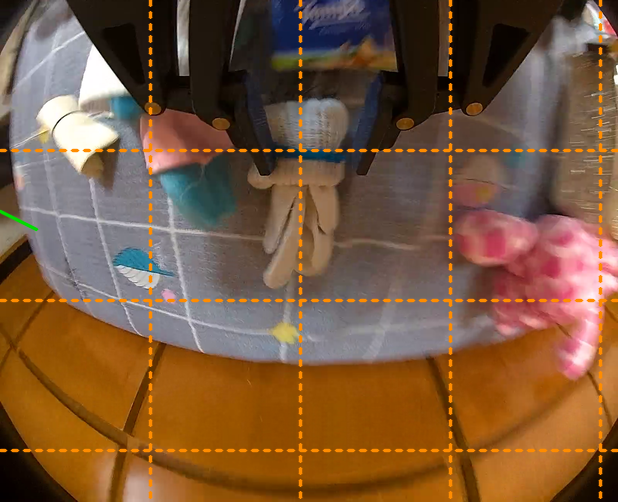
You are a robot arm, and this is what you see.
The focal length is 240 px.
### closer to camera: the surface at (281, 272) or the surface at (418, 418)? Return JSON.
{"value": "surface at (281, 272)"}

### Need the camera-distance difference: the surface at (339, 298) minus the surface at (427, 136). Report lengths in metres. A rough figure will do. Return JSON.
{"value_m": 0.06}

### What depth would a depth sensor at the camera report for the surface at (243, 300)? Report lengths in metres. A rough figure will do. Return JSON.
{"value_m": 0.20}

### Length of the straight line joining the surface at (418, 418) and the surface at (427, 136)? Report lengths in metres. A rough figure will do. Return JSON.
{"value_m": 0.29}

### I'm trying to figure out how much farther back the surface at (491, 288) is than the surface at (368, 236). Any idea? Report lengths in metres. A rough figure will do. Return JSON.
{"value_m": 0.03}

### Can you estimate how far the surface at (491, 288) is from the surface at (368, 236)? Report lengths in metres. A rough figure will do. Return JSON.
{"value_m": 0.17}

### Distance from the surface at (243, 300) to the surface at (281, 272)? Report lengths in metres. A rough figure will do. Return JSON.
{"value_m": 0.08}

